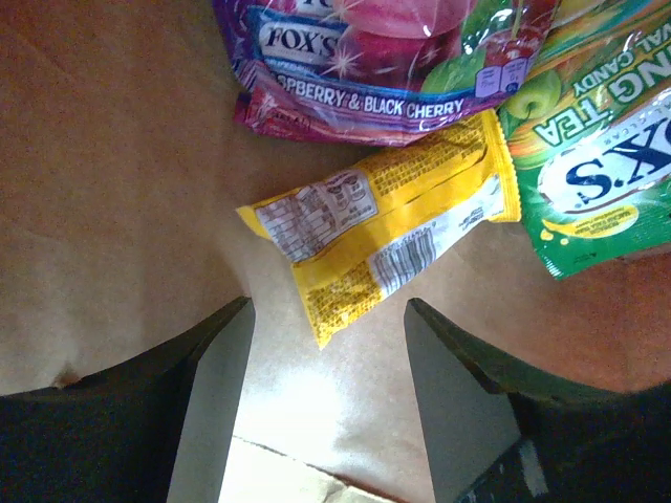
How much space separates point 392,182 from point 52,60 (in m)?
0.113

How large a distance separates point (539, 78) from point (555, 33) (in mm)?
15

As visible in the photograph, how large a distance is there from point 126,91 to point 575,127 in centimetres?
16.3

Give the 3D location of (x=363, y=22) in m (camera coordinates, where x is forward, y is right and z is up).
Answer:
(0.127, 0.008, 0.074)

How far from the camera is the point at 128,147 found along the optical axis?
0.133 metres

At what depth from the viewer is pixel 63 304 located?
0.126m

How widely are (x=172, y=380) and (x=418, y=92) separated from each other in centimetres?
11.7

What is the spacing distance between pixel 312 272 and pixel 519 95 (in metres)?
0.107

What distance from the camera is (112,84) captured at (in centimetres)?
13.0

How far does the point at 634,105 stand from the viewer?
14.6cm

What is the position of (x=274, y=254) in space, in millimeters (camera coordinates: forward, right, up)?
(157, -25, 1)

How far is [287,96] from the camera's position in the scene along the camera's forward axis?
13.7cm

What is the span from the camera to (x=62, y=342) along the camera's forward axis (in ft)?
0.412

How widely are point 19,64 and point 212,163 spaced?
0.198 feet

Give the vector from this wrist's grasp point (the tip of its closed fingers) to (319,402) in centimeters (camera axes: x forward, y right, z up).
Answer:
(1.8, -0.4, -4.1)

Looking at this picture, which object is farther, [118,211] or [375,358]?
[375,358]

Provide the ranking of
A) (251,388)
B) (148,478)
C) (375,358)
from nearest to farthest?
(148,478) < (251,388) < (375,358)

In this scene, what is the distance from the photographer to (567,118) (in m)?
0.155

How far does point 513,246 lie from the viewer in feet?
0.712

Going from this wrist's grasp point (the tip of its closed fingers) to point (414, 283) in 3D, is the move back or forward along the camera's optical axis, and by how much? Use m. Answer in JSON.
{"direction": "forward", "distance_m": 0.038}

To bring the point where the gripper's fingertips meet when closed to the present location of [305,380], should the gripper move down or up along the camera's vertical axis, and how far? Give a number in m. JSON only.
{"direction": "down", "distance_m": 0.031}

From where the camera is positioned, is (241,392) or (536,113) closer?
(241,392)

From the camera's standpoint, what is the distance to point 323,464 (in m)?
0.169

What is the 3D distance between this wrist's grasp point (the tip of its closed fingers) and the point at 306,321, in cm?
1.9

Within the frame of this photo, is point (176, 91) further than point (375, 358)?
No

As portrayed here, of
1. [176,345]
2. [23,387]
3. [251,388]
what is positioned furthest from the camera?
[251,388]

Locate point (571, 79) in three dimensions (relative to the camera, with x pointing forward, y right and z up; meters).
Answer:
(0.147, 0.085, 0.065)
